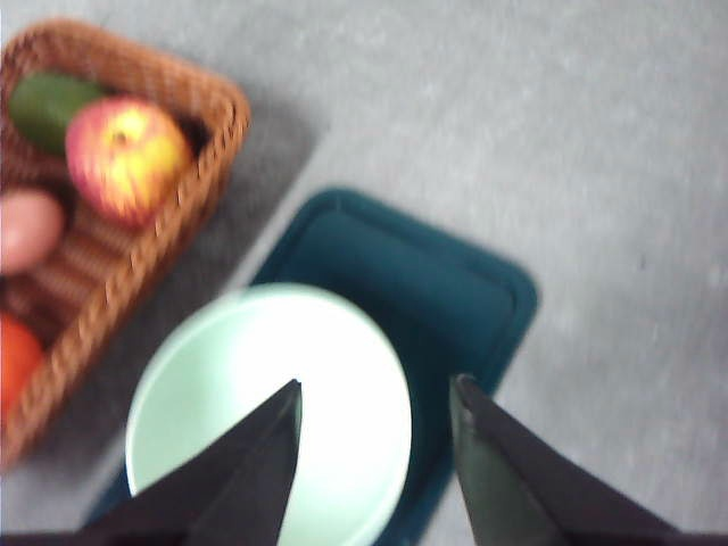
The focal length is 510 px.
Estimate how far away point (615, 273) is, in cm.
30.3
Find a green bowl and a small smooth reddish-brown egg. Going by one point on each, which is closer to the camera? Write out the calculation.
Green bowl: pixel (246, 344), depth ≈ 26.8 cm
Small smooth reddish-brown egg: pixel (31, 216), depth ≈ 31.6 cm
Comparison: 26.8 < 31.6
Closer: green bowl
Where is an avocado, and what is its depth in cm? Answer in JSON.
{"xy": [47, 99], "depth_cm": 31.7}
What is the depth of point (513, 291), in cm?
30.0
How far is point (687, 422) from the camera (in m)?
0.27
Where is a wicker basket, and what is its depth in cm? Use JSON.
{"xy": [74, 300], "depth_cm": 33.3}
